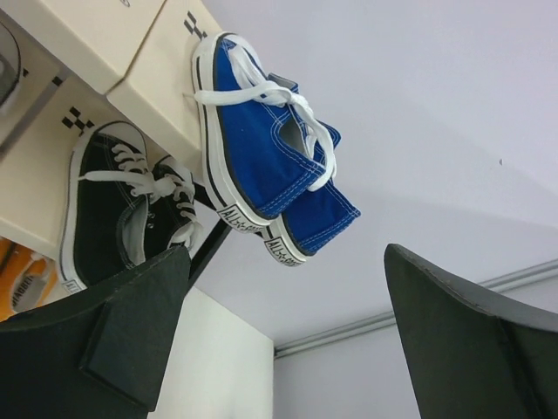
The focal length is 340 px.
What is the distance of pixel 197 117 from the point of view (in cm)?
28.3

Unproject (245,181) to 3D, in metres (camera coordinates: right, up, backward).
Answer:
(-0.026, 0.020, -0.236)

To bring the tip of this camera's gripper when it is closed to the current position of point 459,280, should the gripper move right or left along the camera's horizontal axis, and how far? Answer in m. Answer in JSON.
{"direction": "right", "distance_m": 0.052}

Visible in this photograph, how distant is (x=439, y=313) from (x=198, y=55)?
1.011ft

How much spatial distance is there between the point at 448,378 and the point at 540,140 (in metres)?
0.629

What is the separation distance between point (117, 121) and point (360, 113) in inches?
13.82

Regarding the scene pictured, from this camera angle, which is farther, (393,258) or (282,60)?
(282,60)

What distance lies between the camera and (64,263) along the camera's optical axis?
32.5 centimetres

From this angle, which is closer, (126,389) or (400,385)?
(126,389)

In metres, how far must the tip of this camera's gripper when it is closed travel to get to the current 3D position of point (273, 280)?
0.700

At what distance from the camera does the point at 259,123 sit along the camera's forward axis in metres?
0.254

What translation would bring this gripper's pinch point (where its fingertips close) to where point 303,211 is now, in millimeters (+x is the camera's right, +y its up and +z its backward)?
(16, 18, -134)

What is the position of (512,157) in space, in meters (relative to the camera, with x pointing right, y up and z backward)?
(0.397, 0.091, -0.585)

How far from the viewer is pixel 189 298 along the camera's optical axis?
0.814 meters

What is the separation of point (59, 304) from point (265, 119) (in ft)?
0.663

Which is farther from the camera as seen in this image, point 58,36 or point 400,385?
point 400,385

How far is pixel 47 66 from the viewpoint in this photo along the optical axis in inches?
16.78

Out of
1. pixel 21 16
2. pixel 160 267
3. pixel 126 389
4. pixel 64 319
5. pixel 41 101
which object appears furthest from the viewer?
pixel 41 101

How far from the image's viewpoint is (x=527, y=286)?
82.1cm

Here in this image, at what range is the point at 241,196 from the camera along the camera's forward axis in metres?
0.233

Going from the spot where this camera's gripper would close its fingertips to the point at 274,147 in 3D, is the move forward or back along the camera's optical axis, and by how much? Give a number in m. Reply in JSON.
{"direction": "forward", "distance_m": 0.093}

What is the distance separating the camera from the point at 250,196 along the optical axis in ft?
0.771

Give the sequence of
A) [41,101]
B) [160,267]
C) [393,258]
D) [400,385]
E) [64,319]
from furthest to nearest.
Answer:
[400,385]
[41,101]
[393,258]
[160,267]
[64,319]

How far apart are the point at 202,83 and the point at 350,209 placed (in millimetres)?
167

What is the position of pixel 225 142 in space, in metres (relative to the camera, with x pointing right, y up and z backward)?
(-0.042, 0.049, -0.248)

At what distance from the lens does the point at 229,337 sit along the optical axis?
88.1 cm

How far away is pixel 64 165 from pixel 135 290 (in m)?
0.368
